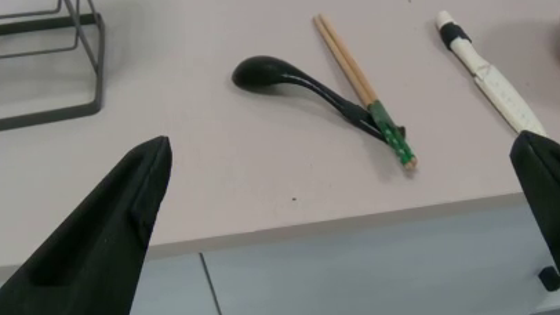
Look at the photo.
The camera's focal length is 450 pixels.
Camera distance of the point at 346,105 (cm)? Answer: 36.1 cm
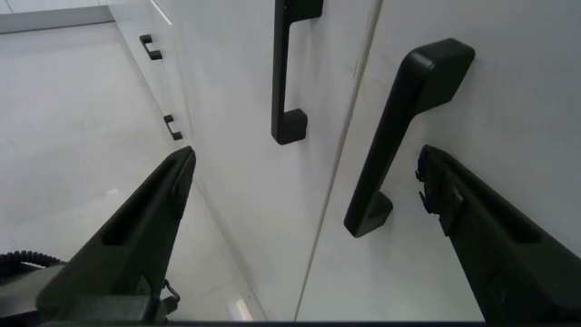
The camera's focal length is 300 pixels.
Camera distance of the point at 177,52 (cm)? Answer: 47.7 cm
